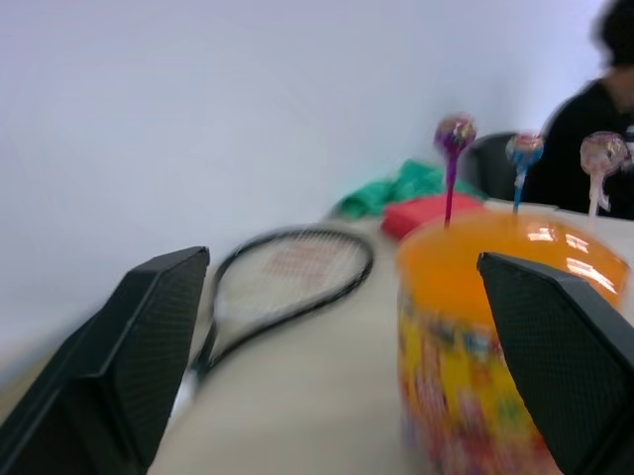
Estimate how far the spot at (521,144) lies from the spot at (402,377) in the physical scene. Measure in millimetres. 221 millimetres
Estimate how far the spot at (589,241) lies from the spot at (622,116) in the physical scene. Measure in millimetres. 941 millimetres
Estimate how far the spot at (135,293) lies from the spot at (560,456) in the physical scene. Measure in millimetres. 83 millimetres
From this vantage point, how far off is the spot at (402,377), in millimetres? 299 millimetres
